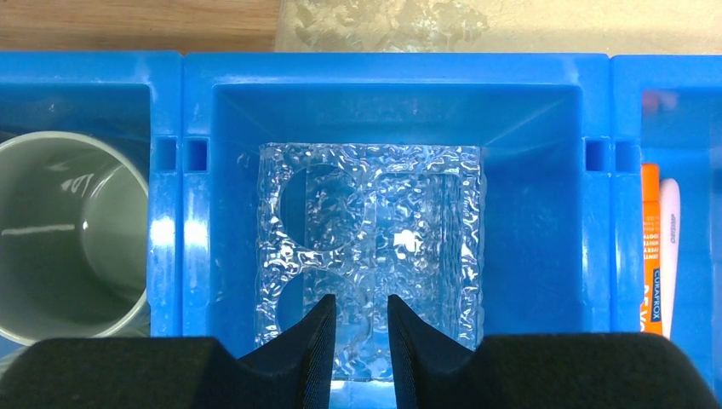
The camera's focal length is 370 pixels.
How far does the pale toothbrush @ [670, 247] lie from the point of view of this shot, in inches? ~9.0 inches
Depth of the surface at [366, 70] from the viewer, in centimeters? ~13.0 centimeters
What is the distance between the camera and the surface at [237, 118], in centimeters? ~14.5 centimeters
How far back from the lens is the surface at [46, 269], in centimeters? ~18.5 centimeters
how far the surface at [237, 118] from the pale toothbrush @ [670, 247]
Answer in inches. ~10.3 inches
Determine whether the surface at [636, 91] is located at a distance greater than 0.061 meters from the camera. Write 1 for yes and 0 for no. 1
